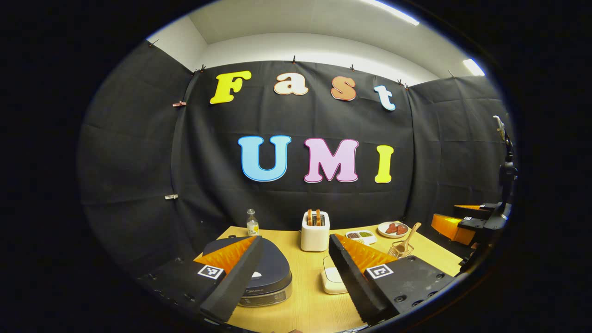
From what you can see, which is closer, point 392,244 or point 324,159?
point 392,244

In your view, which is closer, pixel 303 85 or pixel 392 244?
pixel 392 244

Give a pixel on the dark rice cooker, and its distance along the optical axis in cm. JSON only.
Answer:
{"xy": [268, 273], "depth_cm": 29.2}

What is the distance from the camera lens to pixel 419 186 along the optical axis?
0.834 meters

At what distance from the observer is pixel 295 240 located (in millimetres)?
707

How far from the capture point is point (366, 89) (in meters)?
0.840

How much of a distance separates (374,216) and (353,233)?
21.8cm

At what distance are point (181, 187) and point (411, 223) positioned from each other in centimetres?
173.0

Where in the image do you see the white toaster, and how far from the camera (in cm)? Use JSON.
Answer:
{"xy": [315, 231], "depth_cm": 57.8}

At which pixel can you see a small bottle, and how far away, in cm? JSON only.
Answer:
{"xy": [251, 226], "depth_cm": 70.3}

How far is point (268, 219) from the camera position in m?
0.866

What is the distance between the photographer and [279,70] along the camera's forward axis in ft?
2.716

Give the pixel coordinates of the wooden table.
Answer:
[305, 310]

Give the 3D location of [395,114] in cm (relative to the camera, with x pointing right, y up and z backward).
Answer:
(73.8, 47.1, -85.7)

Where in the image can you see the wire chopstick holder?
[399, 249]

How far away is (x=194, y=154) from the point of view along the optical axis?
2.708ft

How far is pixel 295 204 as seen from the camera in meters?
0.866

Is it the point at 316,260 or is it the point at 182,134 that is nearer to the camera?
the point at 316,260

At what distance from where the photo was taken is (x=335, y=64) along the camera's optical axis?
0.824 meters

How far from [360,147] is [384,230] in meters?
0.578

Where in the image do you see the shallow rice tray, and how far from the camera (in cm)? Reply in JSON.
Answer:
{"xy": [331, 280], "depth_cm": 36.2}

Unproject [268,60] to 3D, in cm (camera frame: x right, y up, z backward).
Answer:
(-21.4, 95.4, -82.2)

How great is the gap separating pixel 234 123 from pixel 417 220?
1.606 meters
